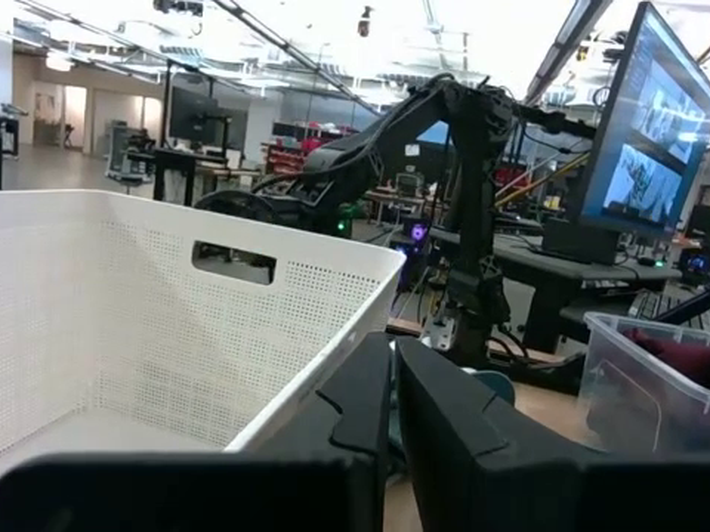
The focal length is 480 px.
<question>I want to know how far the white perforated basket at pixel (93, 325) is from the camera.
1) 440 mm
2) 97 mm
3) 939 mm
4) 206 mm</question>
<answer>1</answer>
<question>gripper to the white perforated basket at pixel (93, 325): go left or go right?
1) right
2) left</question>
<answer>2</answer>
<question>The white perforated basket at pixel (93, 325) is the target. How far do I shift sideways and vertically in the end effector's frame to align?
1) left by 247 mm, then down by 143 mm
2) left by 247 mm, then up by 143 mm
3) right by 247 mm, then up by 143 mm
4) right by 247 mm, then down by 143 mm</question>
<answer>1</answer>
